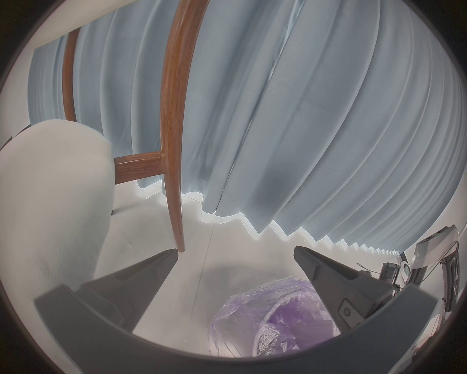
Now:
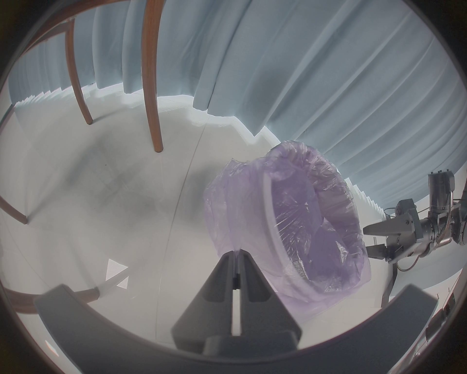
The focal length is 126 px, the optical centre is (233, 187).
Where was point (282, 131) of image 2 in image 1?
[285, 222]
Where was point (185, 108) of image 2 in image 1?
[195, 203]
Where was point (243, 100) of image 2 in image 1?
[248, 201]
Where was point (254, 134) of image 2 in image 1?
[259, 232]
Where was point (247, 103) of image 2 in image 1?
[251, 204]
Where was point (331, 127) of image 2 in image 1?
[332, 213]
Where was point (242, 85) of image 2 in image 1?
[247, 192]
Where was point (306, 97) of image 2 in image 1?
[306, 194]
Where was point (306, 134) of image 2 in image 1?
[308, 219]
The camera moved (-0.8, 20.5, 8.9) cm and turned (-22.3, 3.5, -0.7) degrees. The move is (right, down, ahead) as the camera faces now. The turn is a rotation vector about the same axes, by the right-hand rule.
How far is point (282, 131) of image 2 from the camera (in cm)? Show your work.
Same point in image 1: (285, 222)
Lens distortion: too large to triangulate
Depth ≈ 54.6 cm
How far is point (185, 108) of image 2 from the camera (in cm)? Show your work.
Same point in image 1: (195, 203)
Lens distortion: too large to triangulate
Depth ≈ 47.5 cm
